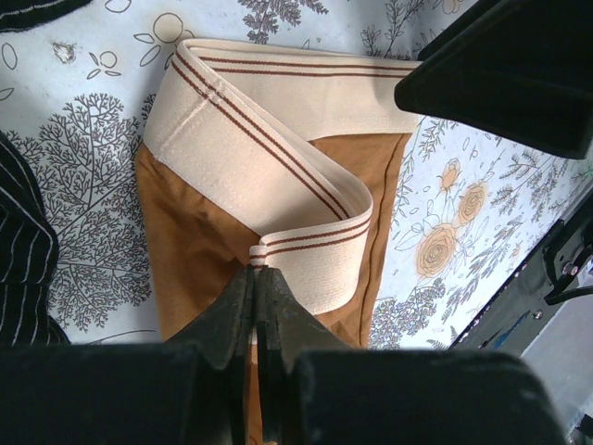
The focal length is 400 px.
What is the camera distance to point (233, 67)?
0.156m

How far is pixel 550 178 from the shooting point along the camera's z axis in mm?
340

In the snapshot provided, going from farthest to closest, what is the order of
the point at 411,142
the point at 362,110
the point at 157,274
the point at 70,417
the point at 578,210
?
the point at 578,210
the point at 411,142
the point at 362,110
the point at 157,274
the point at 70,417

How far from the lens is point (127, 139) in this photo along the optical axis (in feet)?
0.481

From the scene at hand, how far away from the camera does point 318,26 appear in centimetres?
17.5

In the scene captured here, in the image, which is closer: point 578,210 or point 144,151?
point 144,151

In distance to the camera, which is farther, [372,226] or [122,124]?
[372,226]

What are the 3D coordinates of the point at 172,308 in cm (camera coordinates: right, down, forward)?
(-5.2, 3.6, 16.3)

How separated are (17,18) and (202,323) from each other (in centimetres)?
10.0

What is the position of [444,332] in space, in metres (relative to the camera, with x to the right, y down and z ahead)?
(0.121, 0.090, 0.335)

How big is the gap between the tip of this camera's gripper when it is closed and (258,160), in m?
0.043

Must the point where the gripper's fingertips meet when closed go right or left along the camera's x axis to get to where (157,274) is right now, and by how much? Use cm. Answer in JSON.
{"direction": "left", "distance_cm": 4.3}

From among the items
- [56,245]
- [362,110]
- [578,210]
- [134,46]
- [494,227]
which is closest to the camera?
[56,245]

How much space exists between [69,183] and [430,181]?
20.3 centimetres

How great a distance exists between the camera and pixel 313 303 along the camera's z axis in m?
0.155

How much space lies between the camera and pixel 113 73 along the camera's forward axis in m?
0.136

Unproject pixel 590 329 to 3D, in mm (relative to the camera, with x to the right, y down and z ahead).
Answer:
(380, 139, 540)

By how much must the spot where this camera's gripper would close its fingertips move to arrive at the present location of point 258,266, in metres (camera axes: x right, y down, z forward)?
(0.000, -0.005, -0.009)

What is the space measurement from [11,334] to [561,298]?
18.01 inches

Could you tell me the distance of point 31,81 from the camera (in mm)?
124

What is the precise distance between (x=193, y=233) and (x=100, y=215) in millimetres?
37

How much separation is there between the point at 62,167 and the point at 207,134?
54mm

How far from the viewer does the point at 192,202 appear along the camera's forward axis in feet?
0.483

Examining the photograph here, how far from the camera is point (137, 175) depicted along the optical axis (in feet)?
0.475

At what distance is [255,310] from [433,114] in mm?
134

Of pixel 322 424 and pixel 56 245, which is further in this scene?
pixel 56 245

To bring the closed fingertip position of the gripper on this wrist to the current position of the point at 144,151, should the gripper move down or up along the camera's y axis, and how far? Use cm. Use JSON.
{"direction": "up", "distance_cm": 4.6}
